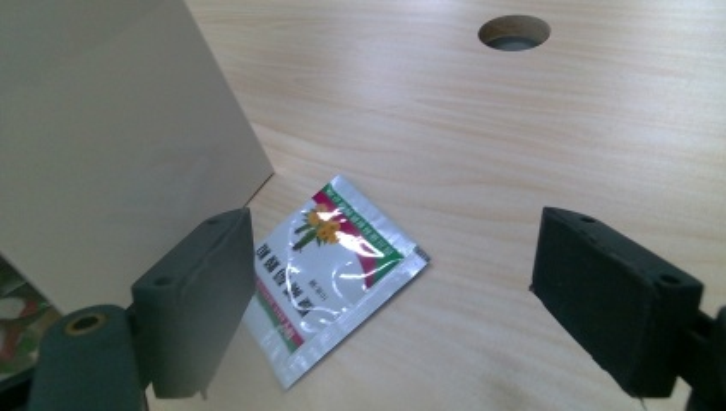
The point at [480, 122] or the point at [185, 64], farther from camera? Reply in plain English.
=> Of the two, the point at [480, 122] and the point at [185, 64], the farther is the point at [480, 122].
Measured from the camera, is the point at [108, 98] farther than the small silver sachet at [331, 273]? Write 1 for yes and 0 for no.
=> 0
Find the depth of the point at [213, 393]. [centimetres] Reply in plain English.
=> The range from the camera to the point at [213, 393] is 15.6 cm.
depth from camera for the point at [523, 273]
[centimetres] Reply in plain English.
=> Relative to the camera, the point at [523, 273] sits at a depth of 16.1 cm.
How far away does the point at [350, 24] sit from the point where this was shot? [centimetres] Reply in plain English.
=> Seen from the camera, the point at [350, 24] lies at a depth of 31.9 cm.
